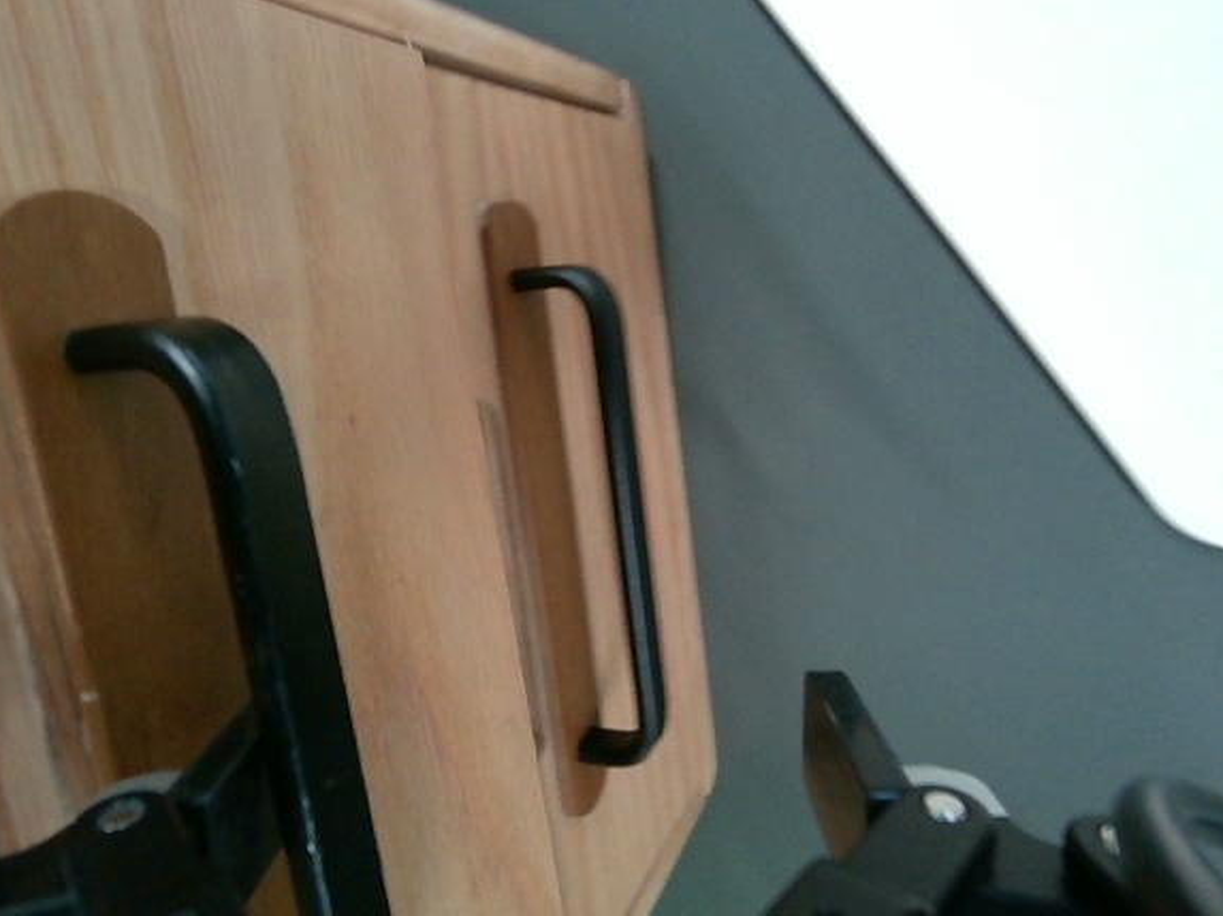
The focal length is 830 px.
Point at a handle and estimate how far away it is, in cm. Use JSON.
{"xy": [223, 383], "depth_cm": 11.7}
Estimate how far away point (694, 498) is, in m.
0.398
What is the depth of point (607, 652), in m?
0.299
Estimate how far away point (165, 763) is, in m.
0.139
